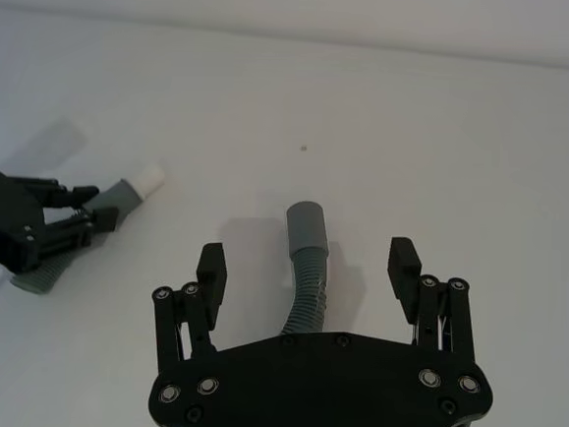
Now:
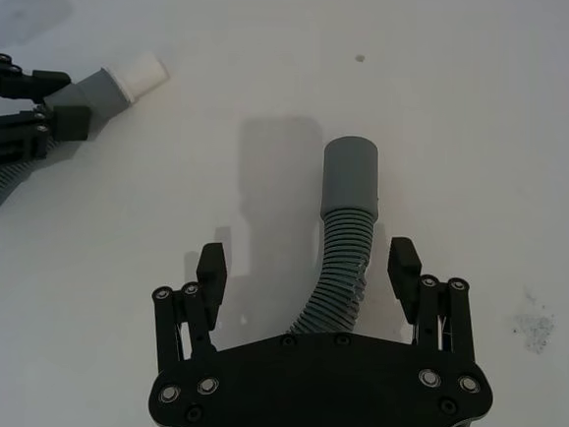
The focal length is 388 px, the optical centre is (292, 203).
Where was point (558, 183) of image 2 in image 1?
[445, 212]
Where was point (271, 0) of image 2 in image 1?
[235, 116]
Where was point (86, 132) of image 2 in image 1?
[114, 225]
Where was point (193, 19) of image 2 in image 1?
[180, 135]
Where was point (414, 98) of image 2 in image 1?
[343, 170]
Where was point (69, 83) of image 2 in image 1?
[98, 192]
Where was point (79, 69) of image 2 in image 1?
[98, 181]
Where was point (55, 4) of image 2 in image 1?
[72, 136]
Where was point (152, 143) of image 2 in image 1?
[163, 226]
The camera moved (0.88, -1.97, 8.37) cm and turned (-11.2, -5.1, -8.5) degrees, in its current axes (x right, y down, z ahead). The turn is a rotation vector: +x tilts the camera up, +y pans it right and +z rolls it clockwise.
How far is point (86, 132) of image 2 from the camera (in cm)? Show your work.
Match in image 1: (114, 225)
Lens distortion: small
Without the rotation = (114, 225) rotated by (11.2, 5.1, 8.5) degrees = (156, 126)
Disparity in x = 156 - 86 = 70 px
Pixels from centre = 156 - 292 = -136 px
Depth = (focal length * move right - pixels from centre * move ahead) / disparity = (388 * 0.88 - (-136) * 8.37) / 70 = (341.44 - (-1138.32)) / 70 = 1479.76 / 70 = 21.1 cm
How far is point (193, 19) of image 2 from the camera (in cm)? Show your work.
Match in image 1: (180, 135)
Lens distortion: small
Without the rotation = (180, 135) rotated by (11.2, 5.1, 8.5) degrees = (228, 41)
Disparity in x = 228 - 193 = 35 px
Pixels from centre = 228 - 292 = -64 px
Depth = (focal length * move right - pixels from centre * move ahead) / disparity = (388 * 0.88 - (-64) * 8.37) / 35 = (341.44 - (-535.68)) / 35 = 877.12 / 35 = 25.1 cm
